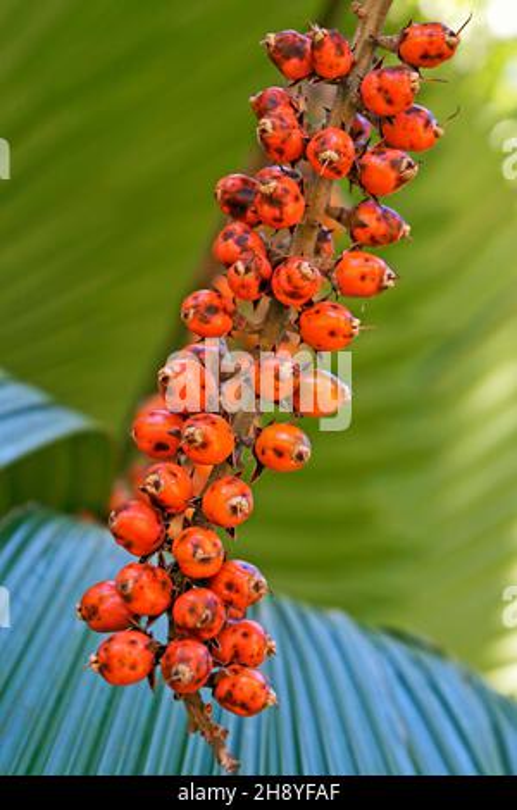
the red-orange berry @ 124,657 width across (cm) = 1.2
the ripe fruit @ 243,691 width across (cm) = 1.1
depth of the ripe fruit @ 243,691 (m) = 0.400
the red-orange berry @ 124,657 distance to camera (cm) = 39.7
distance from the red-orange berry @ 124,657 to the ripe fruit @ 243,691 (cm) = 2.9
